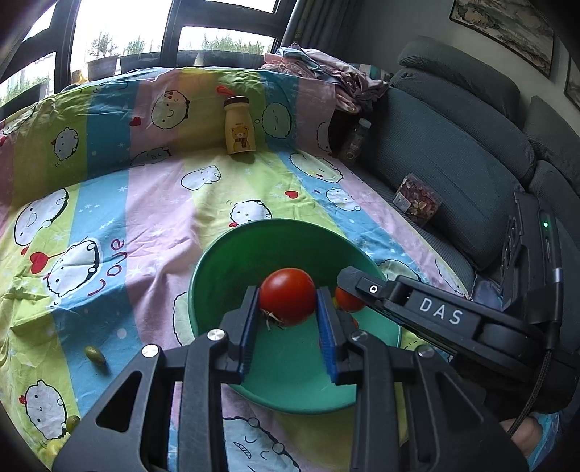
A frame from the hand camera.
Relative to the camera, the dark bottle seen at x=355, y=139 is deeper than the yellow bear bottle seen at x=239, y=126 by 7.3 inches.
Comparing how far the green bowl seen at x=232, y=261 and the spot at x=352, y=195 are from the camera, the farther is the spot at x=352, y=195.
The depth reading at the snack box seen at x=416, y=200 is 20.4 inches.
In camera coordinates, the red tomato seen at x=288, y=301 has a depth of 4.4 inches.
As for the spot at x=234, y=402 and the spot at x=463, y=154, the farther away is the spot at x=463, y=154.
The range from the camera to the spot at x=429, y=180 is 21.0 inches.
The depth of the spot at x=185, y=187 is 14.1 inches.
